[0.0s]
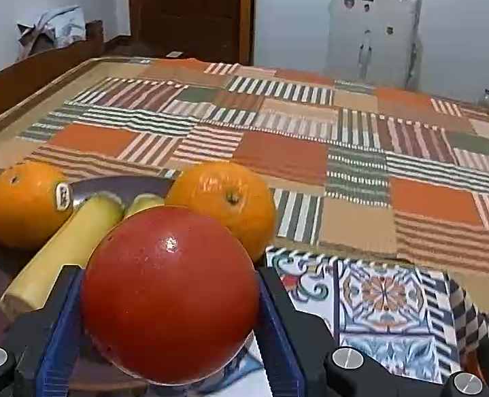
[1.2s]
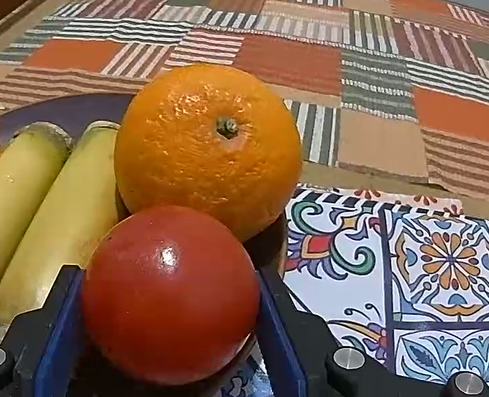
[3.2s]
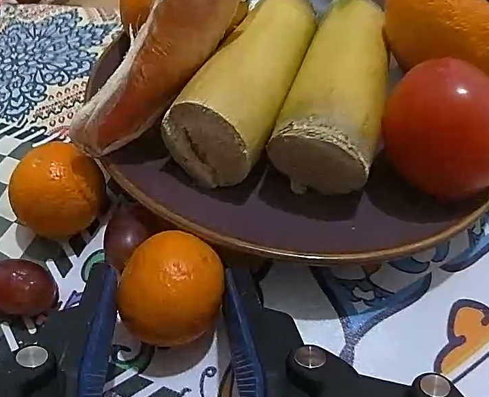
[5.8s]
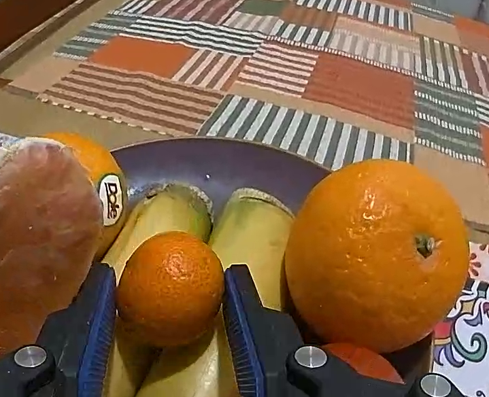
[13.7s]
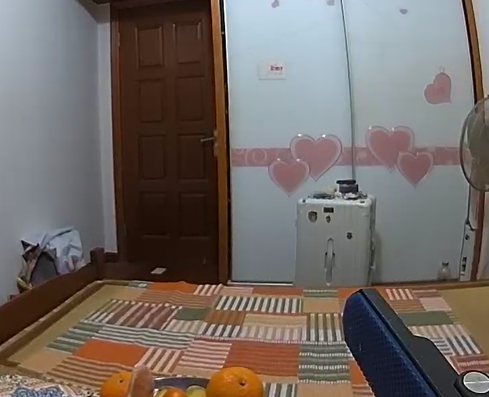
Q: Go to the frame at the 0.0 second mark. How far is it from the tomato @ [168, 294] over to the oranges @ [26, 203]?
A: 7.3in
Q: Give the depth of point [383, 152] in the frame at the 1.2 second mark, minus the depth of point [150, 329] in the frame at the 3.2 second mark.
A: 16.7in
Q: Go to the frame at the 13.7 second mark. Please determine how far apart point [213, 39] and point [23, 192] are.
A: 53.4in
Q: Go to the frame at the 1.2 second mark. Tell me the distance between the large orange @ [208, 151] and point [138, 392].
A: 3.1in
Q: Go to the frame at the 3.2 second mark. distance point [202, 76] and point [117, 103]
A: 1.3in
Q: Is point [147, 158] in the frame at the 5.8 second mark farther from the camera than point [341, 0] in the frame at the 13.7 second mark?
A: No
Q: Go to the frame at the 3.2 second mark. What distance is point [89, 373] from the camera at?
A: 2.9in
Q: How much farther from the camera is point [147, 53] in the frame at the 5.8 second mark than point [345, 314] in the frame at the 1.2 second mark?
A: 21.4in
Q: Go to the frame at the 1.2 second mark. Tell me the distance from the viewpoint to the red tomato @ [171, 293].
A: 3.6in
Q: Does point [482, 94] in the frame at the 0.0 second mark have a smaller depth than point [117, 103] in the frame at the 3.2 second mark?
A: No
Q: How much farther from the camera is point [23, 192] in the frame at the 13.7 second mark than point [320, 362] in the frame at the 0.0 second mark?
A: 76.6in
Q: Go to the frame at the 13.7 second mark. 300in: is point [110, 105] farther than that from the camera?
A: No
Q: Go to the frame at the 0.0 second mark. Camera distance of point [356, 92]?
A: 45.5in
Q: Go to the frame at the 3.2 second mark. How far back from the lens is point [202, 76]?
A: 5.6in
